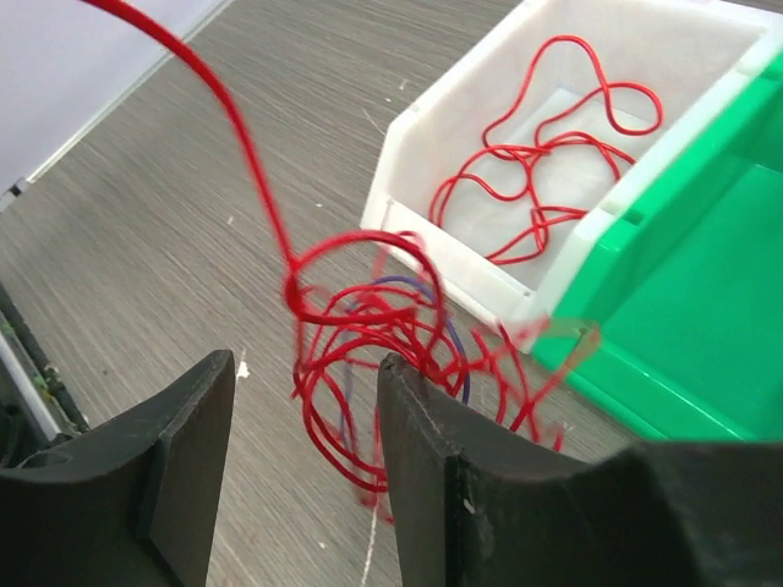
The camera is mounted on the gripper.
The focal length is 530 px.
Operator: Please determine whether the green plastic bin at (706, 284) exceeds 0.17 m in straight-line distance from the gripper's fingertips. Reply YES or NO.
Robot: YES.
Operator: To drag the green plastic bin at (706, 284) across to the white plastic bin at (688, 48), does it go up or down in the image?
Robot: up
Operator: To line up with the white plastic bin at (688, 48), should the gripper head left or head right?
Robot: right
